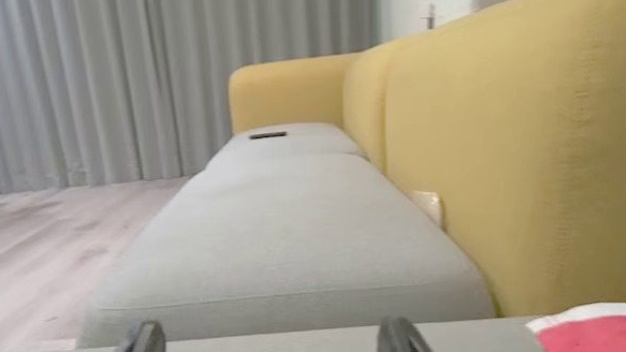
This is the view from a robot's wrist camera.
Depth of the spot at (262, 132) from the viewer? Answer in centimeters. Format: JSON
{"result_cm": 230}
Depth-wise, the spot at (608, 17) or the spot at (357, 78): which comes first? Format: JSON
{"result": "spot at (608, 17)"}
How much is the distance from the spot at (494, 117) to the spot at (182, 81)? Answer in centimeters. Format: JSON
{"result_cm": 335}
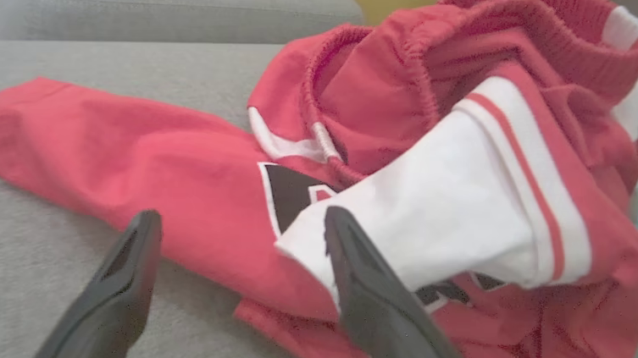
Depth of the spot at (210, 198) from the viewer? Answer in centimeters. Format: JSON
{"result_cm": 16}
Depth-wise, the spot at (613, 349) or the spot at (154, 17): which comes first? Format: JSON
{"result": "spot at (613, 349)"}
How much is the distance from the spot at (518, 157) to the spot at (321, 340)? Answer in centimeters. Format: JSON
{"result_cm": 9}
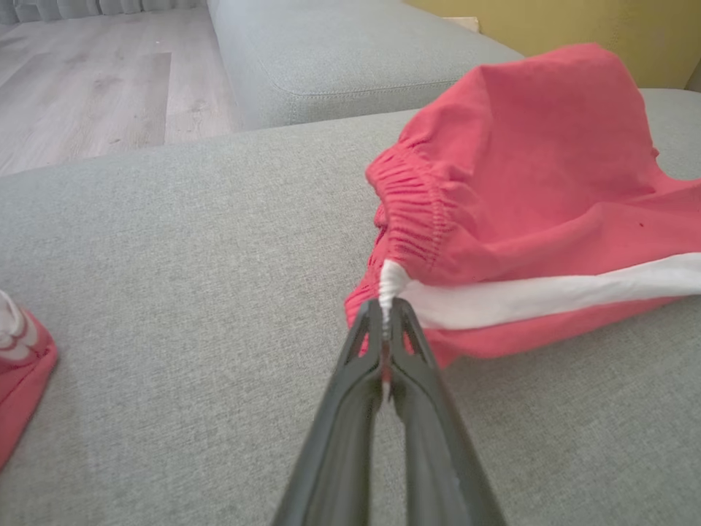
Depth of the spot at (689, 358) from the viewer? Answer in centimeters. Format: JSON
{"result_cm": 17}
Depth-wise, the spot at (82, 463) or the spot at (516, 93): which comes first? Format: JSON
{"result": "spot at (82, 463)"}
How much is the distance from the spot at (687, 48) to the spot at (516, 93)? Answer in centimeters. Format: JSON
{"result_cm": 83}
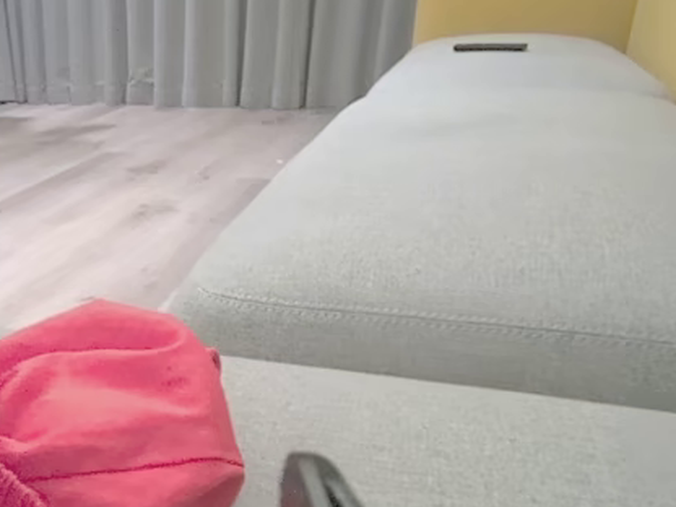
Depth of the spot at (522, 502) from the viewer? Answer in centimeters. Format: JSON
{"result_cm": 30}
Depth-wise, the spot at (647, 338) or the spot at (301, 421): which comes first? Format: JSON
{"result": "spot at (301, 421)"}
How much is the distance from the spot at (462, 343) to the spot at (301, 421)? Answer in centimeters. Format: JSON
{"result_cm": 28}
